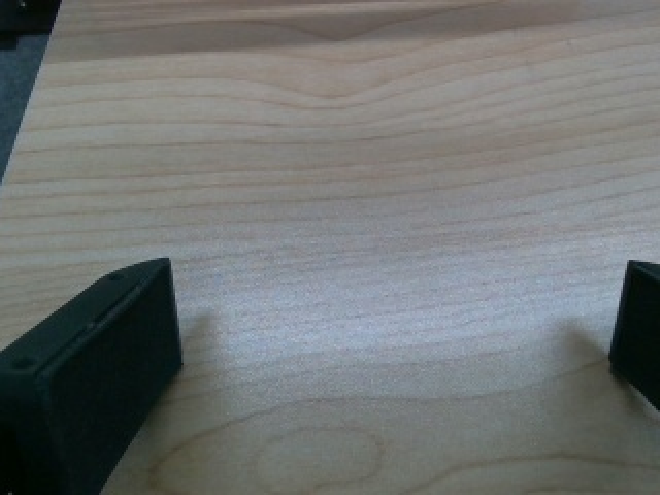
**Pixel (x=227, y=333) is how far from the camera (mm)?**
101 millimetres

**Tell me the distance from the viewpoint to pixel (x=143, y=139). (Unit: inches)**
5.0 inches

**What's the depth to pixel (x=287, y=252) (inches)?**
4.3 inches

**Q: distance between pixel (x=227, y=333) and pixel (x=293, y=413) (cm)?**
2.3 centimetres

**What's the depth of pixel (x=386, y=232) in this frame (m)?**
0.111 metres

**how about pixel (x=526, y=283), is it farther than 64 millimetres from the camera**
yep

